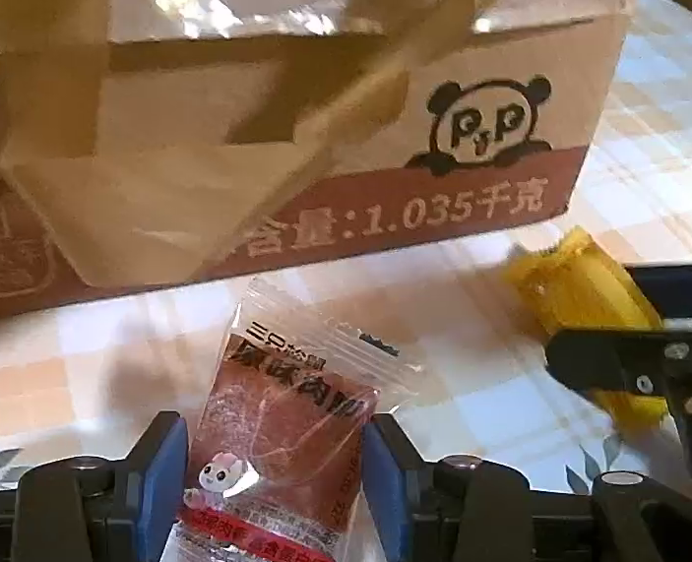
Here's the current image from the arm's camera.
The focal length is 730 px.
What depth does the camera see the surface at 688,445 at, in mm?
About 151 mm

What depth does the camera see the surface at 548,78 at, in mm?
About 225 mm

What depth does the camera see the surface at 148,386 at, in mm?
About 199 mm

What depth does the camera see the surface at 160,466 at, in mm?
About 113 mm

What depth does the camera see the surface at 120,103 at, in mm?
About 166 mm

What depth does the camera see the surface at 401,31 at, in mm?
About 177 mm

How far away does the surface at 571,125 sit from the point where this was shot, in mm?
About 243 mm

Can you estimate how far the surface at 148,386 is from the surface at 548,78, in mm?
About 155 mm

